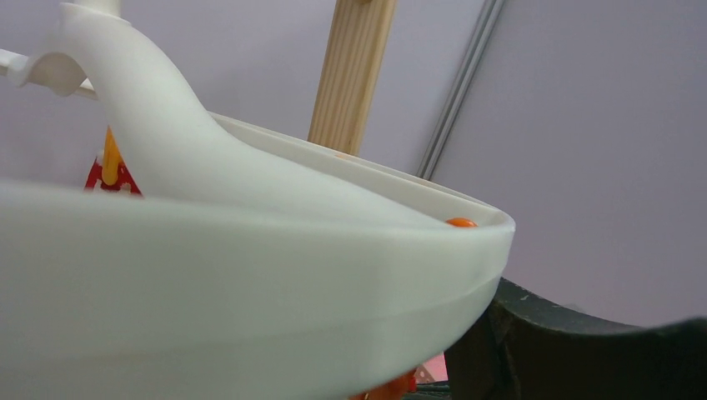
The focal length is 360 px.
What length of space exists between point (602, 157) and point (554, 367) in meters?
0.72

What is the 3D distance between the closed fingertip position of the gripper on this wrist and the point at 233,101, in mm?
436

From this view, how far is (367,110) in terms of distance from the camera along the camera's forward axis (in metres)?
0.30

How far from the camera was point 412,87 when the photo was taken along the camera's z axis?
0.73 meters

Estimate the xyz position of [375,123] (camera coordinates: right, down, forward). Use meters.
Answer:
(0.032, -0.152, 0.719)

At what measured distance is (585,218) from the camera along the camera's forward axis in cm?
66.4

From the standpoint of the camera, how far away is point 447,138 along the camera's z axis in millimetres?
854

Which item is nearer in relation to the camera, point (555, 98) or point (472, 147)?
point (555, 98)

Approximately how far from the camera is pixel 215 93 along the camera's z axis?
493 millimetres

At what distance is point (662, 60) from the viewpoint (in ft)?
1.86

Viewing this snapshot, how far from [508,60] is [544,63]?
0.247 ft

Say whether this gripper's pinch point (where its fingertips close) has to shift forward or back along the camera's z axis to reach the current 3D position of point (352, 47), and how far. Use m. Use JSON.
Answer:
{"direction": "forward", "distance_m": 0.133}

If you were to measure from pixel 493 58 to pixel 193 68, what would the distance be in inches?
23.62

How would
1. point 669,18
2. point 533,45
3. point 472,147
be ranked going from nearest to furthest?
point 669,18, point 533,45, point 472,147

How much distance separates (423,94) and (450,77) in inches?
3.22

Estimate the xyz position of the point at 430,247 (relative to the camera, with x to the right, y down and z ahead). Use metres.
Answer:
(0.014, 0.009, 0.069)

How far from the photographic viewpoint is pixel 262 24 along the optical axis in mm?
485

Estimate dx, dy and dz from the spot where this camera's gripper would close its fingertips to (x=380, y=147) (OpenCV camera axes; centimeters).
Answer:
(4.5, -13.0, 61.5)

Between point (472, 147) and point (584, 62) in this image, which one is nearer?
point (584, 62)

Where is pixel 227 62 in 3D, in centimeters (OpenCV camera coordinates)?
(-17.8, -18.6, 48.2)

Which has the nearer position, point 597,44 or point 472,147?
point 597,44

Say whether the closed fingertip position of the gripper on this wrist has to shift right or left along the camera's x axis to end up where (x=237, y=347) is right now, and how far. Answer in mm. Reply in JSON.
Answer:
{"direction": "left", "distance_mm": 18}

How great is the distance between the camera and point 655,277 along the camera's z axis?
1.955 ft

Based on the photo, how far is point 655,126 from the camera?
0.58 metres

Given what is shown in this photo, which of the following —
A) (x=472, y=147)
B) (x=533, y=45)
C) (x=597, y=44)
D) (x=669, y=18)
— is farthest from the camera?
(x=472, y=147)

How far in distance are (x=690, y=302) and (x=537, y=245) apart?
0.793ft

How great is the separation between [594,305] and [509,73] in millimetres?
481
